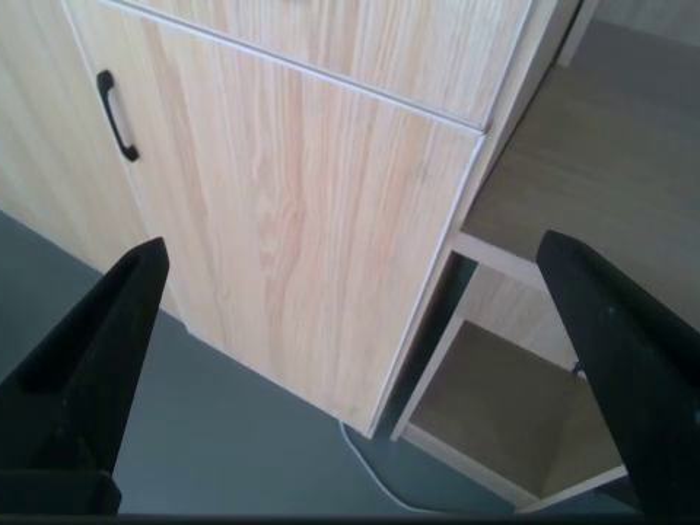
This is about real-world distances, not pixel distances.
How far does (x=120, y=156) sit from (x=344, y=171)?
363 mm

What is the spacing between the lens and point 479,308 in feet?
1.77

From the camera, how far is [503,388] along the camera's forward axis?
97.9 centimetres

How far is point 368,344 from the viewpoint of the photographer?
668 mm

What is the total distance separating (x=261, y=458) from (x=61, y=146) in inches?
27.52

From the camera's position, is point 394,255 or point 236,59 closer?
point 236,59

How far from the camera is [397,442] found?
1.02 m

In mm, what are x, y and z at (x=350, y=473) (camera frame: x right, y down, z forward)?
(1, 432, 983)

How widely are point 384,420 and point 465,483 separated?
0.20 metres

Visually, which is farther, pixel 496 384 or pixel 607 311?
pixel 496 384

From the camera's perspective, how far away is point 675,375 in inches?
3.46

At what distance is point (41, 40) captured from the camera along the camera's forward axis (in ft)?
1.75

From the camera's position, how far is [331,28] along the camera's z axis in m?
0.36

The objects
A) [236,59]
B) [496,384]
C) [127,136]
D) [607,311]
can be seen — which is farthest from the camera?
[496,384]

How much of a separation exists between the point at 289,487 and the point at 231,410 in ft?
0.67

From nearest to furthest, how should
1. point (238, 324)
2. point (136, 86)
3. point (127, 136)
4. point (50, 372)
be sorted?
point (50, 372)
point (136, 86)
point (127, 136)
point (238, 324)

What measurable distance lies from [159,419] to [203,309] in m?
0.32

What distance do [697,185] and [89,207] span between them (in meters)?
0.87

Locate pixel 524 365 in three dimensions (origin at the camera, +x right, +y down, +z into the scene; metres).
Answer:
(0.353, 0.210, 1.015)

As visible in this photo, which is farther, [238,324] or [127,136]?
[238,324]

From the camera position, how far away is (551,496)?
844 millimetres

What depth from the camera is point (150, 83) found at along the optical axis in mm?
490

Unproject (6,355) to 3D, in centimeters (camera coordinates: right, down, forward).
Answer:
(-84.1, 22.7, 110.0)
